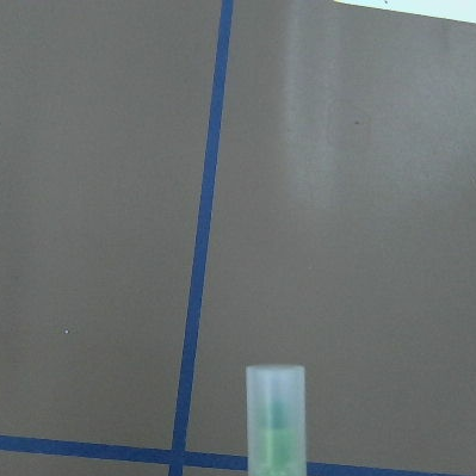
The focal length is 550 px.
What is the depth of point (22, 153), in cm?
43.8
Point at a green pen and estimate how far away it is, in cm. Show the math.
Location: (276, 387)
Edge pixels: (248, 469), (305, 468)
Apparent size = √((305 − 248)² + (469 − 468)²) = 57 px
Real size ≈ 1.6 cm
Depth = focal length × real size ÷ apparent size = 550 × 1.6 ÷ 57 = 15.4 cm
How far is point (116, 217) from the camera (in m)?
0.435
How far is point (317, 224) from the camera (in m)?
0.450
